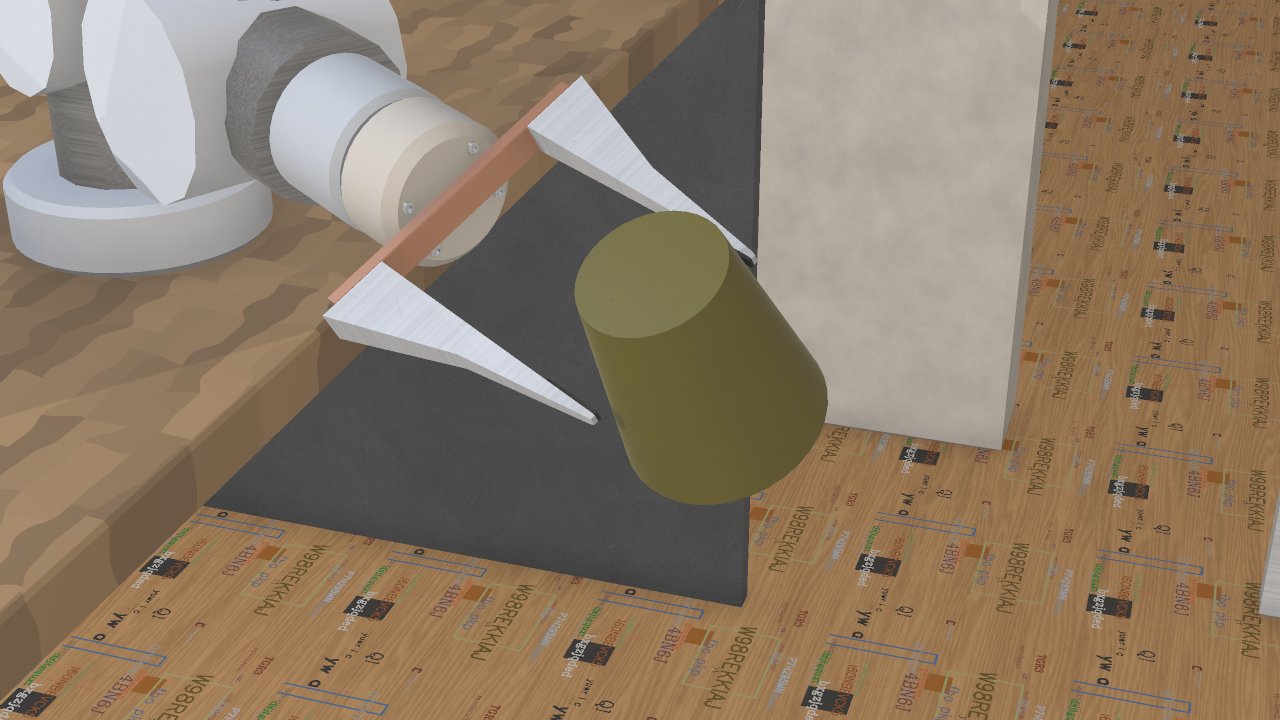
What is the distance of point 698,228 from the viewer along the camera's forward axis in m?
0.561

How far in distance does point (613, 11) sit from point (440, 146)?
0.583 meters

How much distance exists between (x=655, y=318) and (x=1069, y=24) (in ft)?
9.711

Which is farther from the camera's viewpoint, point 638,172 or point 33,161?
point 33,161

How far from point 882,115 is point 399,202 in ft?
3.931

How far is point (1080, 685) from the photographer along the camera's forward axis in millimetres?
1557

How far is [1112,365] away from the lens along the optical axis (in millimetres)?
2097

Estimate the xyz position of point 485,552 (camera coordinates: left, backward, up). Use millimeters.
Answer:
(151, -1732, -188)

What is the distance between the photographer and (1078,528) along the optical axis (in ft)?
5.848

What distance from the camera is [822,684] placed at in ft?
5.116

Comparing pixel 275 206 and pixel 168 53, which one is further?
pixel 275 206

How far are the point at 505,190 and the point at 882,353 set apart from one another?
1.262 metres

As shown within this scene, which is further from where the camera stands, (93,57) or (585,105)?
(93,57)

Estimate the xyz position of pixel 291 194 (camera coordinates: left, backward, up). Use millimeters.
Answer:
(143, -728, 68)

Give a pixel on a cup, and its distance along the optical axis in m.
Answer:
[697, 361], 0.549 m

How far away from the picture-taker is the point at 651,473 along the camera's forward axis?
1.953ft

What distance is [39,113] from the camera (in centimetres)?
103.1

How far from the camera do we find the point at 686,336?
54.2 cm
